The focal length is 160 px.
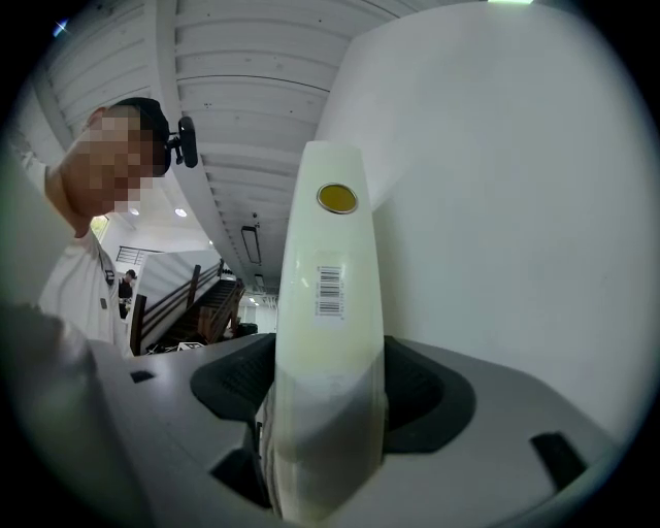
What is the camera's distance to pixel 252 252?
254.3cm

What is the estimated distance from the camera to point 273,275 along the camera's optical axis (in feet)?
15.387

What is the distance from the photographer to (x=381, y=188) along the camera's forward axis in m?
0.212

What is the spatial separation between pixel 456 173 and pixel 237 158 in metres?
1.940

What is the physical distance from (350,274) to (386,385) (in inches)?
2.72

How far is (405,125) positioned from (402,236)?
0.522 feet

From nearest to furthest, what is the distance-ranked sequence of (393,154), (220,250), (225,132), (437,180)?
(437,180), (393,154), (225,132), (220,250)

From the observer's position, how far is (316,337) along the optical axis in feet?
0.259

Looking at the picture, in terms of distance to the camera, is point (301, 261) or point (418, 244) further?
point (418, 244)

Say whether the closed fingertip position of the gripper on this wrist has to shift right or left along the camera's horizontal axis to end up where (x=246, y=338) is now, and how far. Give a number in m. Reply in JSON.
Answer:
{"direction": "left", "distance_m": 0.039}

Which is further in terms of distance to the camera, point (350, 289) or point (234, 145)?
point (234, 145)

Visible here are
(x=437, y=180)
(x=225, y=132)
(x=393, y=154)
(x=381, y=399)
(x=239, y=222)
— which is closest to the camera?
(x=381, y=399)

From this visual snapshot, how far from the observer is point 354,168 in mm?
119

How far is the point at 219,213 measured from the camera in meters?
2.079

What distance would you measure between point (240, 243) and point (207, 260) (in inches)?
147.11

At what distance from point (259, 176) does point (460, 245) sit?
2.019m

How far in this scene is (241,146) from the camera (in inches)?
41.11

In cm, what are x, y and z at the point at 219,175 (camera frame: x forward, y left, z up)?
(148.2, 131.3, 101.5)

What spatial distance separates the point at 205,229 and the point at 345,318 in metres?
2.818

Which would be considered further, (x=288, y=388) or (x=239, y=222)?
(x=239, y=222)

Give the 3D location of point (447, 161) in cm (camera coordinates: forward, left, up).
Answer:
(11.0, -10.9, 9.3)

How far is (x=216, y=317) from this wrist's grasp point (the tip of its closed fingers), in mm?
3529

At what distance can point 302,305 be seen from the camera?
0.084 metres

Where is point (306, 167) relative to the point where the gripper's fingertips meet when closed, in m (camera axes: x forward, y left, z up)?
(0.009, 0.012, 0.130)

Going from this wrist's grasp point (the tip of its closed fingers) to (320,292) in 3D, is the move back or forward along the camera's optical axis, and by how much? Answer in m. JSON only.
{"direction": "back", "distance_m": 0.019}

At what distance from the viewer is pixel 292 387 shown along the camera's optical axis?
0.068 meters

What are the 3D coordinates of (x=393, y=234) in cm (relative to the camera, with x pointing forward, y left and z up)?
(17.8, -7.6, 3.2)
